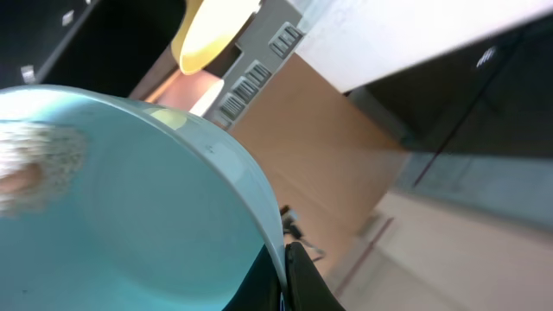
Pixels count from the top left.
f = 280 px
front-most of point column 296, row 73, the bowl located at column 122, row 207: the bowl located at column 122, row 207
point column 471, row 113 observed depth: 1585 mm
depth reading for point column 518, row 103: 1457 mm
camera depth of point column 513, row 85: 1515 mm
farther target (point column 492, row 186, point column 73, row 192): point column 492, row 186
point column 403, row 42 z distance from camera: 667 mm
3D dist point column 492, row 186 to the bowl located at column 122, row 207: 1592 mm
